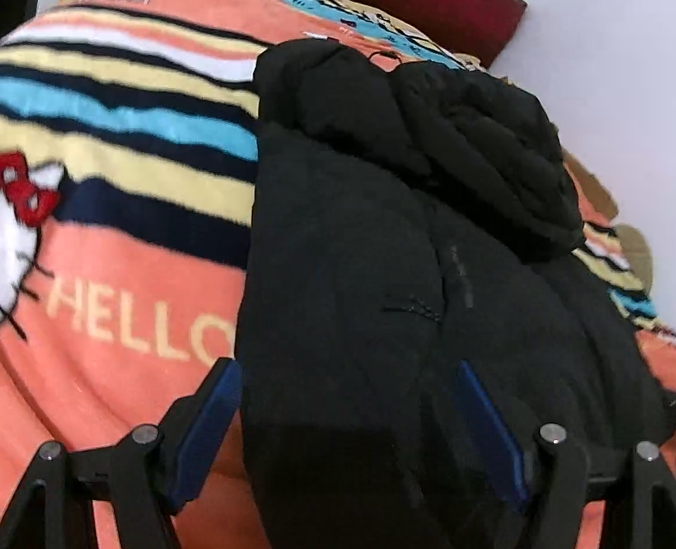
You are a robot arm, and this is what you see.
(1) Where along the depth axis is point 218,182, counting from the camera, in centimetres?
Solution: Roughly 24.2 centimetres.
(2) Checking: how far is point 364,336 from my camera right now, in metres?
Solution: Looks like 0.172 metres.
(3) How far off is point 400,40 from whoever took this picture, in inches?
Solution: 44.2 inches, roughly.
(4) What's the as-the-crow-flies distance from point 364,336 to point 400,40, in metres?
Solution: Roughly 1.333 metres in a straight line.
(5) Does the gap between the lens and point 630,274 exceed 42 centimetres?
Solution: Yes.
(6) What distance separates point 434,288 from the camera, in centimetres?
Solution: Point 434,288 sits about 21.2 centimetres away.
